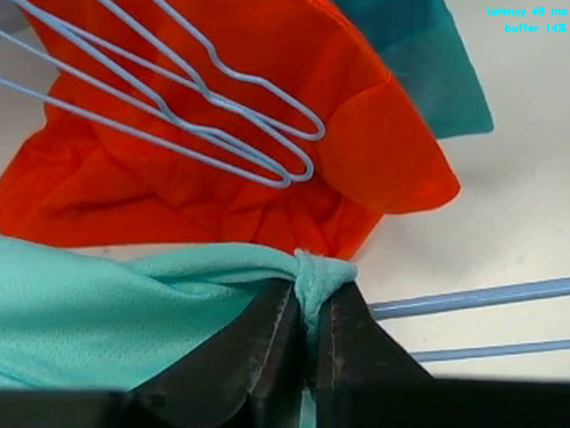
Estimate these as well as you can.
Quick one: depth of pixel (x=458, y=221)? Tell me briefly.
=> About 64.2 centimetres.
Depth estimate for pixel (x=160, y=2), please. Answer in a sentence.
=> It's 47.4 centimetres away.
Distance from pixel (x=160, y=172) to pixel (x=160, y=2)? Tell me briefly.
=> About 20.2 centimetres.
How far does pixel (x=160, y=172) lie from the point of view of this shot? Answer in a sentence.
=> Pixel (x=160, y=172) sits about 63.8 centimetres away.
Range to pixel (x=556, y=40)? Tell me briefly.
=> Roughly 72.6 centimetres from the viewpoint.
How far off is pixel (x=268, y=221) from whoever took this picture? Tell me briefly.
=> Estimated at 62.1 centimetres.
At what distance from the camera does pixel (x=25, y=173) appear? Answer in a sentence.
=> Its depth is about 66.3 centimetres.
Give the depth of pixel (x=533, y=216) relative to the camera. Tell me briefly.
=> 64.3 centimetres.
